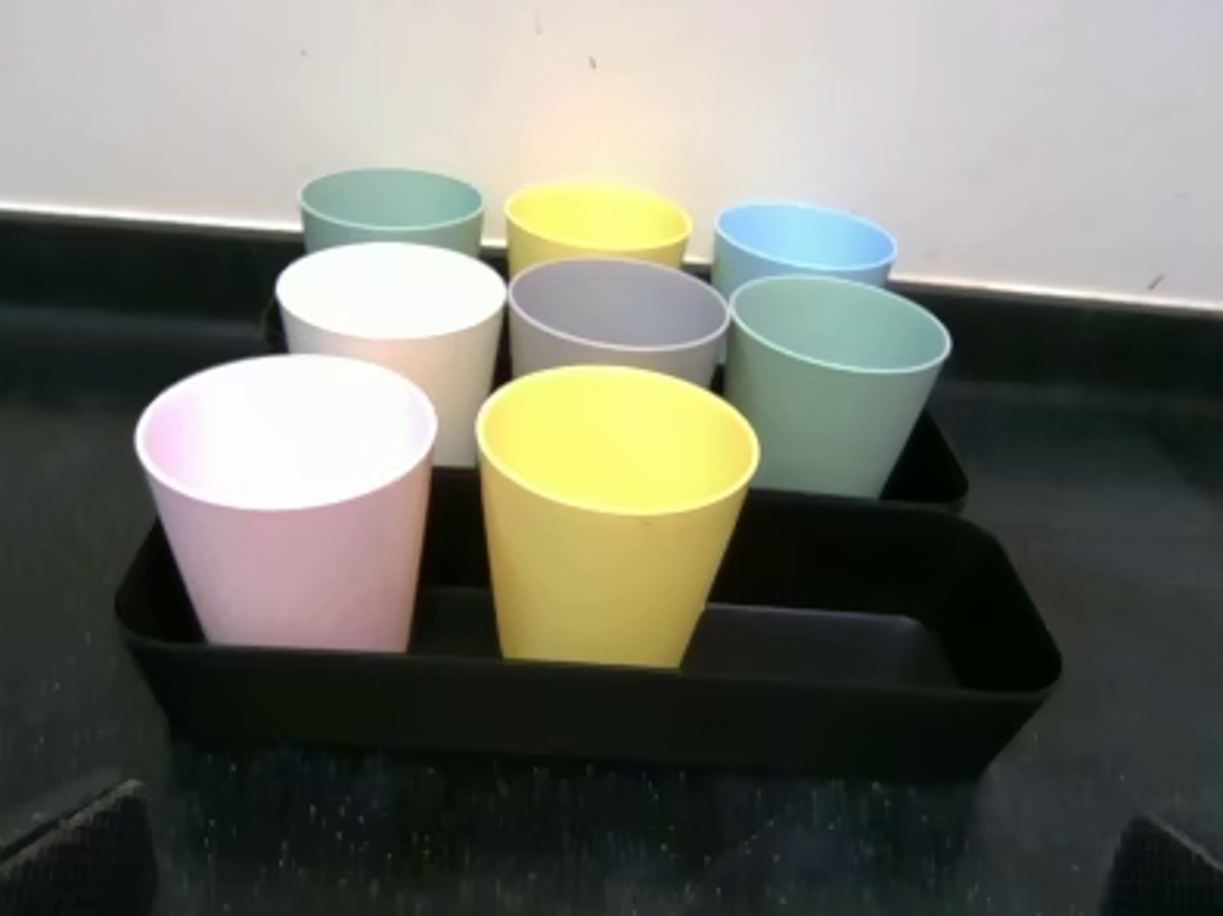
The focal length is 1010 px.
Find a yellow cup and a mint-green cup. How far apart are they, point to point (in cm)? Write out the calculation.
Yellow cup: pixel (616, 448), depth ≈ 30.8 cm
Mint-green cup: pixel (796, 377), depth ≈ 32.6 cm
Difference in the image plane ≈ 6.4 cm
Depth difference = 32.6 - 30.8 = 1.8 cm
Total distance = sqrt(difference in the image plane^2 + depth difference^2) = sqrt(6.4^2 + 1.8^2) = 6.6 cm
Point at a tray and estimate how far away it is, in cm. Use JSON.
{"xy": [858, 647], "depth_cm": 34.6}
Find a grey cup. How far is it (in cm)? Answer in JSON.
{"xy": [603, 312], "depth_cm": 37.3}
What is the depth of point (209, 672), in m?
0.26
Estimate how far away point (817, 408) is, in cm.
33.1
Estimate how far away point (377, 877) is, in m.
0.26
